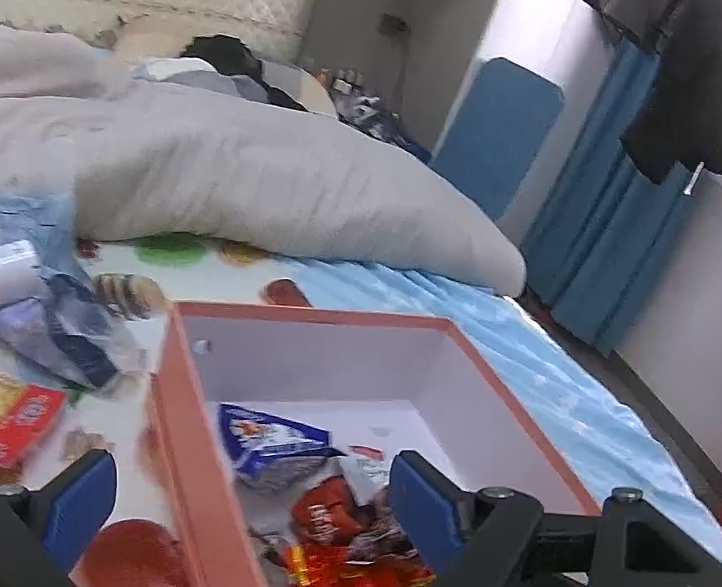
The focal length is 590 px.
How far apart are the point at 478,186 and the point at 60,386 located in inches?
63.83

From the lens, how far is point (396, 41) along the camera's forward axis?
213.9 cm

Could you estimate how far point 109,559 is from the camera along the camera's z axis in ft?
1.222

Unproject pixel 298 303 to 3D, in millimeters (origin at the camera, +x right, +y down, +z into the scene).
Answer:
(-82, 13, 772)

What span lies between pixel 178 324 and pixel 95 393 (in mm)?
132

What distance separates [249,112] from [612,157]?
1802 millimetres

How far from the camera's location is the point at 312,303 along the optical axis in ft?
2.583

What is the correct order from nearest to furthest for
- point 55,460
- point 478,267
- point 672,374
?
1. point 55,460
2. point 478,267
3. point 672,374

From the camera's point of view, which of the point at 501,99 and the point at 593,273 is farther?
the point at 593,273

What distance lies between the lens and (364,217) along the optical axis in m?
0.896

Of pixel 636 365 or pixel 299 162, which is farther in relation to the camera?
pixel 636 365

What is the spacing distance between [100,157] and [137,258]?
14.0cm

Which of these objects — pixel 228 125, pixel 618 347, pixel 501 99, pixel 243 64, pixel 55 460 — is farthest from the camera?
pixel 618 347

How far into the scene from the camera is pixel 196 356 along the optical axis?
1.695 feet

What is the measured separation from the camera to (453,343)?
2.050ft

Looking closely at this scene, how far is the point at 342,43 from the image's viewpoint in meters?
2.087

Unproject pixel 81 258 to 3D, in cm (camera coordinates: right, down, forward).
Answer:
(-34.6, -4.7, 67.6)

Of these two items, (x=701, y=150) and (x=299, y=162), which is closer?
(x=299, y=162)

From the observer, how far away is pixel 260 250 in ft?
2.801

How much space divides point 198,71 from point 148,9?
0.709 meters

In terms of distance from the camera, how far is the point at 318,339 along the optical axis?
572 millimetres

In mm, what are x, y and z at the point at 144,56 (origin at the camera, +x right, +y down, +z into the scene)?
(-563, -653, 1432)

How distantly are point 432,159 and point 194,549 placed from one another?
1.836m
